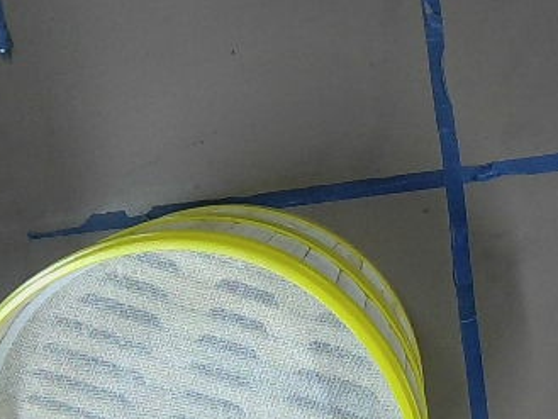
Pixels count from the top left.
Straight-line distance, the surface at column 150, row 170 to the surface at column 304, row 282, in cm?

That's roughly 17.2 centimetres.

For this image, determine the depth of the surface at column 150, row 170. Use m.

Depth: 0.469 metres.

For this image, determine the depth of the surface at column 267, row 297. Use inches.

Its depth is about 14.4 inches.

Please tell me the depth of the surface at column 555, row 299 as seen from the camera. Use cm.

Approximately 43.9 centimetres.

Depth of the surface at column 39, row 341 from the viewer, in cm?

39.0 centimetres or so.

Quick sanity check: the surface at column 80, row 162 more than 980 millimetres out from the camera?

no

